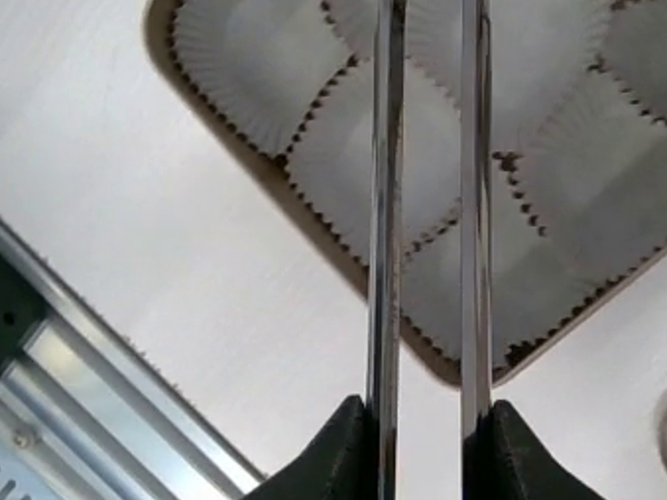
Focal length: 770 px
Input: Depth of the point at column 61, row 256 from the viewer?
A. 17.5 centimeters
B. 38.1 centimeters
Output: B
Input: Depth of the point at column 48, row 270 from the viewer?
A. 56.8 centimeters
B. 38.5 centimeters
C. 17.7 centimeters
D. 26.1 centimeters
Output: B
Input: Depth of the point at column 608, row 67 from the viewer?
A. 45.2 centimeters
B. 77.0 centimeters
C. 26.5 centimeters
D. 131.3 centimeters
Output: C
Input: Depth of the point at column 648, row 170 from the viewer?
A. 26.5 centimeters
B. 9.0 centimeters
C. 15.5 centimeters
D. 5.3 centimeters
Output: A
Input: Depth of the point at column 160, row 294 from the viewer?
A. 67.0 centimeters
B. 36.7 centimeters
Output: B
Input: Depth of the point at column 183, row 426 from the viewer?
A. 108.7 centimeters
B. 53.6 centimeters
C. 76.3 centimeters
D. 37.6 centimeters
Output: D
